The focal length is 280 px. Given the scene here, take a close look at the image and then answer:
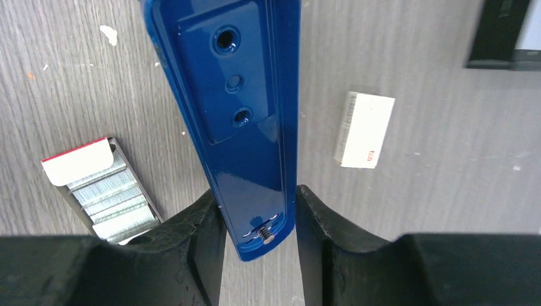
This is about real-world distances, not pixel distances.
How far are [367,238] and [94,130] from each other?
0.162 metres

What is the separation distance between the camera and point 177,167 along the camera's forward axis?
187 mm

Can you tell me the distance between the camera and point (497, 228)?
1.145 feet

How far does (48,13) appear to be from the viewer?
13.8 cm

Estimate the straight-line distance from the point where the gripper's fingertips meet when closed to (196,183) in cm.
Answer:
6.6

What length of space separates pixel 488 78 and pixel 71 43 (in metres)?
0.328

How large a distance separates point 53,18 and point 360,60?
190mm

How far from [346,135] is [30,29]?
199 mm

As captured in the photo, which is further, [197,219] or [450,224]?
[450,224]

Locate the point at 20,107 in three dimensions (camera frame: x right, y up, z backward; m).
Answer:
(-0.133, 0.026, -0.147)

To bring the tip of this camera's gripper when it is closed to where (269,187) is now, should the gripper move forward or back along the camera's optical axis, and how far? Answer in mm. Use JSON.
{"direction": "back", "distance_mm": 28}

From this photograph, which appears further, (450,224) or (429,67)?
(450,224)

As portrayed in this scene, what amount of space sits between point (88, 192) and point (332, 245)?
15.5 centimetres

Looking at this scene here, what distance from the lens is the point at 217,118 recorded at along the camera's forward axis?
85 mm

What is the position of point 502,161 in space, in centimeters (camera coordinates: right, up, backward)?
(26.2, -0.6, -30.4)

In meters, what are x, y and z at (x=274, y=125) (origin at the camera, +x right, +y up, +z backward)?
(0.003, 0.011, -0.101)

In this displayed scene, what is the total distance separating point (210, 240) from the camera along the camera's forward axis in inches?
3.68

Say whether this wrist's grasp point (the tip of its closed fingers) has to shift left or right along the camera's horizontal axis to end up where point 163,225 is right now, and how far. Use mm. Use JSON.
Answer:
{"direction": "left", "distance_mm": 30}

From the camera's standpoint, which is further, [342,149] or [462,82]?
[462,82]

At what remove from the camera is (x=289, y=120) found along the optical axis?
0.102 meters

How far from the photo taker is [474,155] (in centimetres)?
28.4

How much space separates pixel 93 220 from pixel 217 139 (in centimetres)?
13.0

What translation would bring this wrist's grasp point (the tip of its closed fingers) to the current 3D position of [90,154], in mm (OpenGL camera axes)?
(-95, 19, -3)

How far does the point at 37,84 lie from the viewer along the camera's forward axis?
14.7 centimetres

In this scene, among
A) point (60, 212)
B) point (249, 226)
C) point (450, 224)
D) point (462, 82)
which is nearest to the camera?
point (249, 226)

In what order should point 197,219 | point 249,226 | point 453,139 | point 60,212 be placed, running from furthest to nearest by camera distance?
1. point 453,139
2. point 60,212
3. point 249,226
4. point 197,219

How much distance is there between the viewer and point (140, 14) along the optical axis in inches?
5.96
